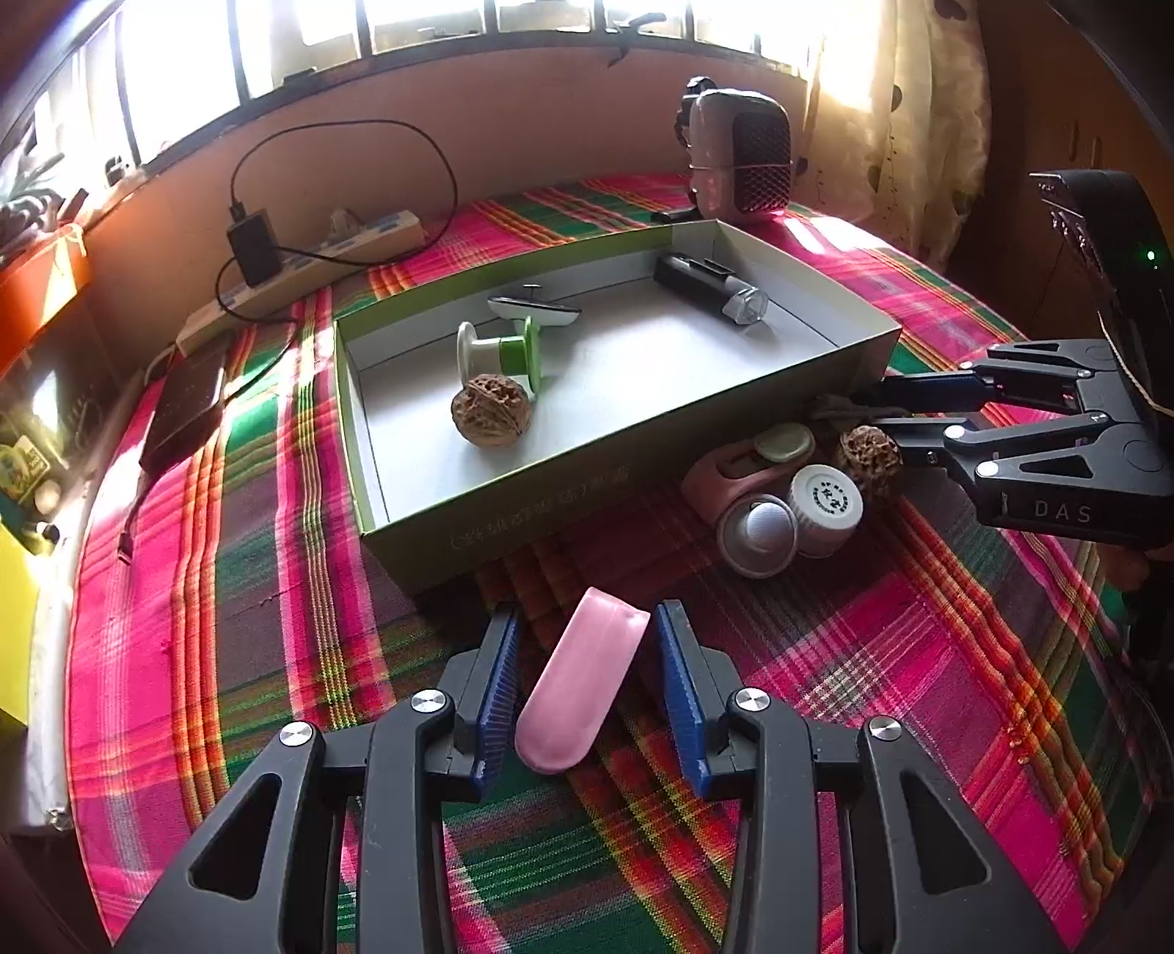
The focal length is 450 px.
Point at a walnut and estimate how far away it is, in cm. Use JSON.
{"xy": [491, 409], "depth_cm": 15.6}
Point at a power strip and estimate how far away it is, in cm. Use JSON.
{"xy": [397, 233], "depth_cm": 32.4}
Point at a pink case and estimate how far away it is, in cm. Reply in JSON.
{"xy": [560, 720], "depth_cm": 9.2}
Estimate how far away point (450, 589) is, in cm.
13.8
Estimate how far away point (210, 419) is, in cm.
19.9
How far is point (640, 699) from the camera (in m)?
0.12
